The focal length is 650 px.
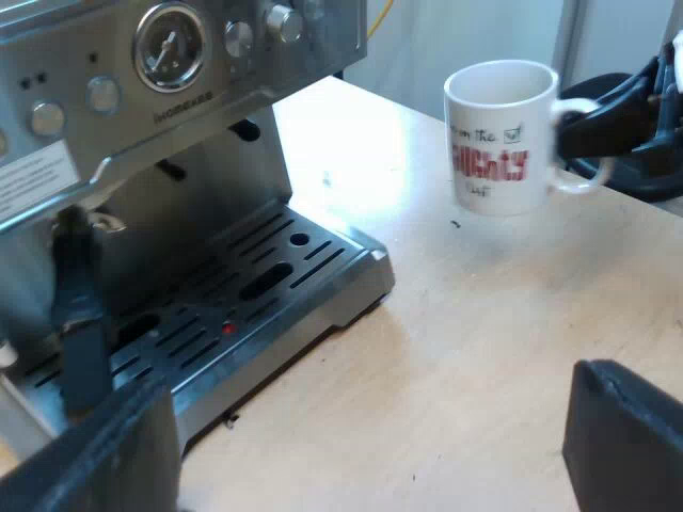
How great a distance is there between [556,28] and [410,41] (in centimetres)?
37.7

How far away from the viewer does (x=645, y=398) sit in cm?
9.8

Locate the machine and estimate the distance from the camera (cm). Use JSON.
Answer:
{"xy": [160, 128], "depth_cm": 34.8}

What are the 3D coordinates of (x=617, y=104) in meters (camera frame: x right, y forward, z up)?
(0.174, 0.427, 0.110)

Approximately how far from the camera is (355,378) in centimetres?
52.6

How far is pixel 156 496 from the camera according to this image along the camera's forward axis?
10.8 cm

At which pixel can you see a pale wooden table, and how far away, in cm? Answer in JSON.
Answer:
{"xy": [470, 353], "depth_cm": 54.4}

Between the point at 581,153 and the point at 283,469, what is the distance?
1.012 feet

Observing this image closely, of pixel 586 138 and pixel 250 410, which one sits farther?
pixel 250 410

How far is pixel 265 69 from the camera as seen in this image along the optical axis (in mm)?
384

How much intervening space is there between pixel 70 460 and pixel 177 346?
15.98 inches

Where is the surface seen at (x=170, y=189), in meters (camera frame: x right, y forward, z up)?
(-0.140, 0.504, 0.065)

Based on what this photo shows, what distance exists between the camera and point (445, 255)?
637 millimetres

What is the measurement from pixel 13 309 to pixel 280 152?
0.26 metres

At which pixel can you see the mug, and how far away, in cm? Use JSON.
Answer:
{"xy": [499, 132], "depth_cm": 45.0}

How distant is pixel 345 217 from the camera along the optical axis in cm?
68.4

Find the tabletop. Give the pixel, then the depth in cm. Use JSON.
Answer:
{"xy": [448, 374], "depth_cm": 52.8}

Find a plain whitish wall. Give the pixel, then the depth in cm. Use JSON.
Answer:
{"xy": [470, 33], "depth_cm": 140.0}

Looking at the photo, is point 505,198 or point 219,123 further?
point 505,198

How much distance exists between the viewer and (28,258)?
431 mm

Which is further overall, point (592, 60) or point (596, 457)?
point (592, 60)

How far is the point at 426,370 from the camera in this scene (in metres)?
0.53
